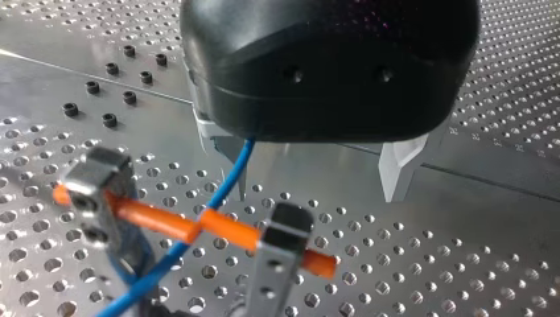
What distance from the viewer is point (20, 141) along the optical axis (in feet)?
0.89

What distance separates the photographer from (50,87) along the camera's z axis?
31.3 cm

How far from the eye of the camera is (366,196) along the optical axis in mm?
289

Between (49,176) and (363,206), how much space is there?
20.7cm

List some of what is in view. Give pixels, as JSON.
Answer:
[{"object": "orange bar", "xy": [151, 218]}, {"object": "cable", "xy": [227, 180]}]

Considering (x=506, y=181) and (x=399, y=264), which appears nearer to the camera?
(x=399, y=264)

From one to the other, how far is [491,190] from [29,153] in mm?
334

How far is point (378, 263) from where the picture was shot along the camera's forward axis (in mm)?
250

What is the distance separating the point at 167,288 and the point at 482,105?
341mm

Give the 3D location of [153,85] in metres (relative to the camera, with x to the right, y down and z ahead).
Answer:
(-0.109, -0.072, 0.336)

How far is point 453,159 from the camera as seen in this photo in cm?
33.3

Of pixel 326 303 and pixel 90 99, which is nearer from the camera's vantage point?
pixel 326 303

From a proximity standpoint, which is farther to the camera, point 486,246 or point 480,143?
point 480,143

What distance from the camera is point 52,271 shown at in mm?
214

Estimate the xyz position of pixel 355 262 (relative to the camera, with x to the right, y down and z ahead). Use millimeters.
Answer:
(44, 56, 248)

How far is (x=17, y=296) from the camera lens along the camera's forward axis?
0.20 metres

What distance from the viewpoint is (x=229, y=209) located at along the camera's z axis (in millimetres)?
261

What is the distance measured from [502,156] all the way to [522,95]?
4.70 inches
